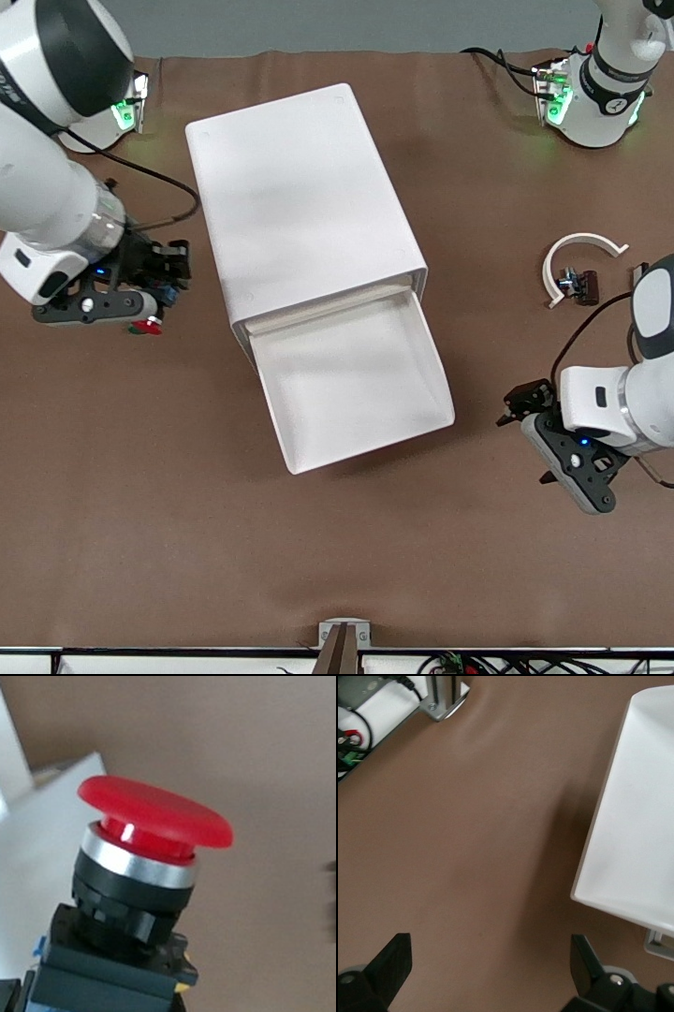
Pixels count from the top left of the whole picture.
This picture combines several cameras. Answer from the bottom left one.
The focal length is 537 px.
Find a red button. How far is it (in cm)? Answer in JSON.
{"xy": [152, 813], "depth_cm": 12.3}
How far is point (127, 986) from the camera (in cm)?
12.4
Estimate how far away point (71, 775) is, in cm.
38.6
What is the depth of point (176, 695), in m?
0.469
